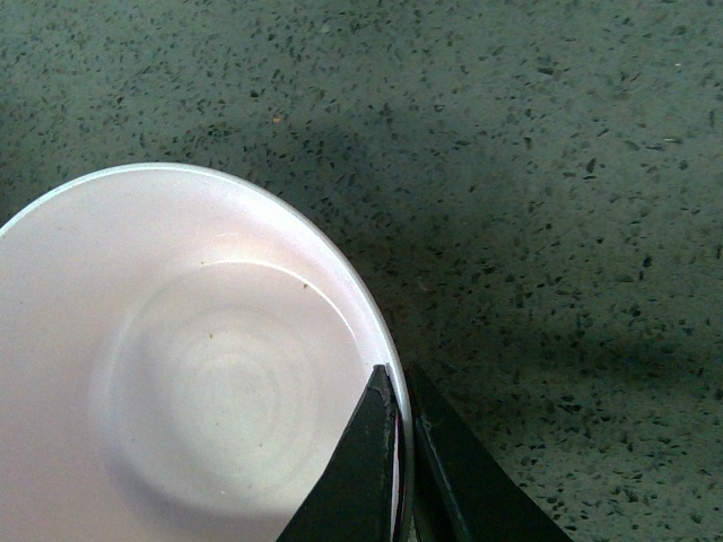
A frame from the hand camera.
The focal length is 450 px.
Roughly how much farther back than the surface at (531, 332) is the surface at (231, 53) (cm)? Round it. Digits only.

4

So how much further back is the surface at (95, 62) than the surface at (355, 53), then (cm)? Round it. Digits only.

2

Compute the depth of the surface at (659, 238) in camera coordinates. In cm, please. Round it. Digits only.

12

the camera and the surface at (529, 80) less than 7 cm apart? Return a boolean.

false

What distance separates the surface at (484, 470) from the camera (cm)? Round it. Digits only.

7

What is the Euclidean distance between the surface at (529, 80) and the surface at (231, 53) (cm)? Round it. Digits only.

10

